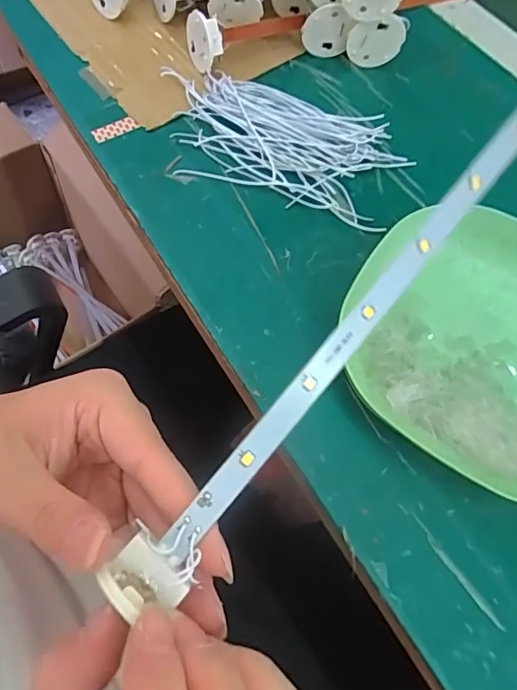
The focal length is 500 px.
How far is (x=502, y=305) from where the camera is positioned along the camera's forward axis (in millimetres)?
306

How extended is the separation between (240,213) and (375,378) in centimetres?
12.8

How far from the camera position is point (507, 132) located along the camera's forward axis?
7.91 inches

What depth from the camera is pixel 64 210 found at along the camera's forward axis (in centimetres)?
99.6

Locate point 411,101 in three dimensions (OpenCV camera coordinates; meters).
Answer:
(0.107, -0.178, 0.362)

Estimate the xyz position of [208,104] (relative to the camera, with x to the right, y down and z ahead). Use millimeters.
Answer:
(-37, -171, 336)

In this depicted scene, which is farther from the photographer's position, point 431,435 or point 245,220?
point 245,220

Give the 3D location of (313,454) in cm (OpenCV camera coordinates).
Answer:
(2.5, 5.2, 26.0)

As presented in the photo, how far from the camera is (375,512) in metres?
0.257

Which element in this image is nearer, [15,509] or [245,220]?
[15,509]

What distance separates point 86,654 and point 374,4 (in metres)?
0.390

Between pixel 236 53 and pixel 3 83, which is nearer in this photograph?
pixel 236 53

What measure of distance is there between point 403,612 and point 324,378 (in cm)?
13.1

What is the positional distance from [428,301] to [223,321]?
4.64 inches

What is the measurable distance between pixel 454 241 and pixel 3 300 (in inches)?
14.74

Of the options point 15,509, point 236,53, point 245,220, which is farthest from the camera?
point 236,53

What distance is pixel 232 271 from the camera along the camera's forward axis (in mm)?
294

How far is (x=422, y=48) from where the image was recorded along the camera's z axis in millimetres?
382

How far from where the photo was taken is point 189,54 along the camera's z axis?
0.352 metres

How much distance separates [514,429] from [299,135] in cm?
21.5

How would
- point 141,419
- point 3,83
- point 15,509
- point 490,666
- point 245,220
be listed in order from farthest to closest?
1. point 3,83
2. point 245,220
3. point 490,666
4. point 141,419
5. point 15,509

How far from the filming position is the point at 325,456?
0.856ft

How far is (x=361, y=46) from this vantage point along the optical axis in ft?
1.176
